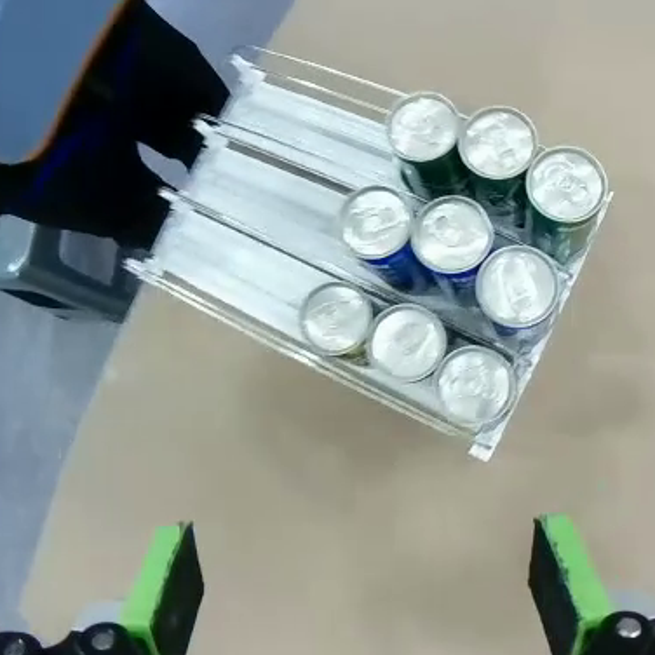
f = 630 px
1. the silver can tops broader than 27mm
Yes.
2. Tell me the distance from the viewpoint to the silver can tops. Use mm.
393
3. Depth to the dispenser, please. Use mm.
582
